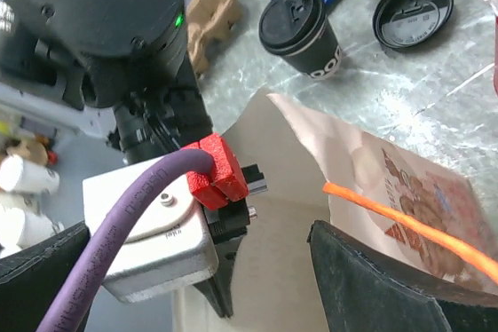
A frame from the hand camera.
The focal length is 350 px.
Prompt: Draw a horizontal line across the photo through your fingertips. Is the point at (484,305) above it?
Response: No.

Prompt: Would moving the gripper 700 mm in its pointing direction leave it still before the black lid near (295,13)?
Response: No

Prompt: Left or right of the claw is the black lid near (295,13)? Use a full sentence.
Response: Aligning the TCP with the black lid near (295,13) requires a shift to the right.

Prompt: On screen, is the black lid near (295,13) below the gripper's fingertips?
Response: No.

